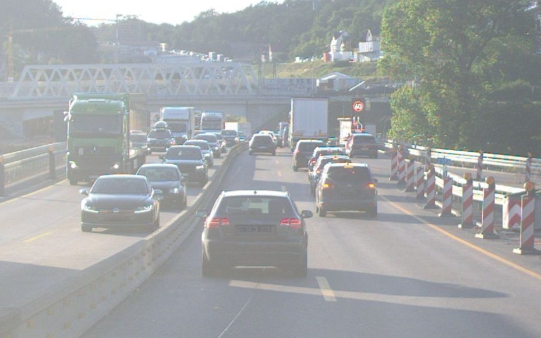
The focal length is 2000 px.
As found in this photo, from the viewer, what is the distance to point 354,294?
28.4 metres

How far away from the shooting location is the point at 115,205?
167 feet

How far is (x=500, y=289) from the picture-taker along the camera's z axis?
3021 cm

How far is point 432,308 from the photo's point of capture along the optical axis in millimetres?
25749

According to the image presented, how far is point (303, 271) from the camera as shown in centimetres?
3187

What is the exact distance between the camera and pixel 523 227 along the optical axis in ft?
163

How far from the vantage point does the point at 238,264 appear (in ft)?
103
